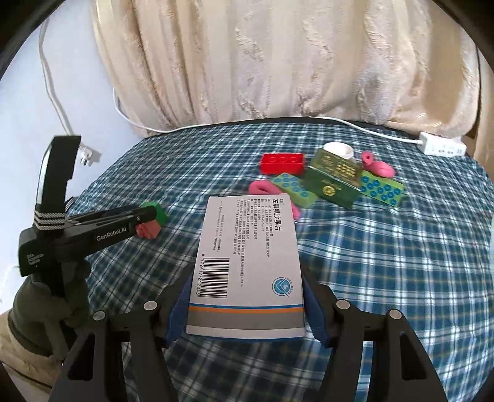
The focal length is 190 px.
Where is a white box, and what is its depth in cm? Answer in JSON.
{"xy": [246, 293], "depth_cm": 9.8}
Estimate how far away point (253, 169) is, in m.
0.301
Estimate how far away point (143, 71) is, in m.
0.390
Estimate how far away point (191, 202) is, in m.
0.275
